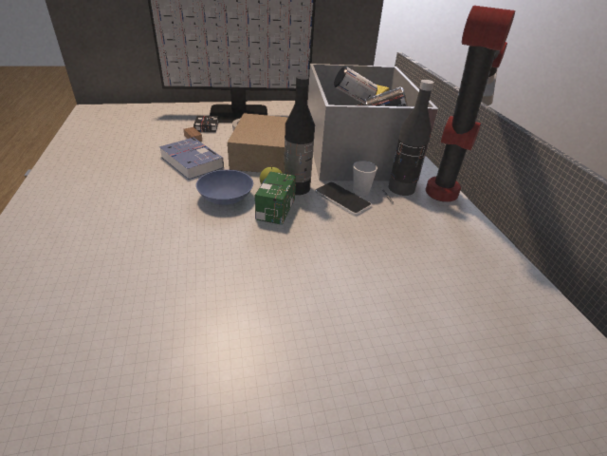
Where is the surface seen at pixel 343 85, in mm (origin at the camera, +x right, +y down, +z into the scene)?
(119, -423, 1139)

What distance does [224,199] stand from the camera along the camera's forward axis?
943mm

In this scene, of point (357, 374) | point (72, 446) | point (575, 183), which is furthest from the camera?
point (575, 183)

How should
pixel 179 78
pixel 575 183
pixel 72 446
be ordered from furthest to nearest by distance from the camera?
pixel 179 78, pixel 575 183, pixel 72 446

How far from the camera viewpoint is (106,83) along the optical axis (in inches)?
58.73

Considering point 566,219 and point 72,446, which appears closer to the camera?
point 72,446

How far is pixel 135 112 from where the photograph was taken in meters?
1.447

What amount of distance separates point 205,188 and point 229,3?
2.201 ft

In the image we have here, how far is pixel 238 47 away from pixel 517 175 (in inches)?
38.73

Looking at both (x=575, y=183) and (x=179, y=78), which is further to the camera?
(x=179, y=78)

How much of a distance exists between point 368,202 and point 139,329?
628 mm

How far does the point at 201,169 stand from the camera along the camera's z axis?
110.1 cm

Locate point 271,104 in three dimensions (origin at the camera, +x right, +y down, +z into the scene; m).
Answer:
(-0.131, -0.507, 1.588)

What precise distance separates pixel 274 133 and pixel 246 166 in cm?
13.3

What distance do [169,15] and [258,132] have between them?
1.700 ft

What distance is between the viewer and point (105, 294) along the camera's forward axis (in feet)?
2.416

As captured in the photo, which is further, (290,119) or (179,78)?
(179,78)

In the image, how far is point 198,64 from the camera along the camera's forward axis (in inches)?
53.36

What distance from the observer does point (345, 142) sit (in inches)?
41.49

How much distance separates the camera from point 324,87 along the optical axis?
4.420 feet

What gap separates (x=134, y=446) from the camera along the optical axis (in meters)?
0.525

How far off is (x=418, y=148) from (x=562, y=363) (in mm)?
567

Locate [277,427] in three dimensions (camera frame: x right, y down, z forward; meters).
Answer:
(-0.038, 0.287, 0.556)
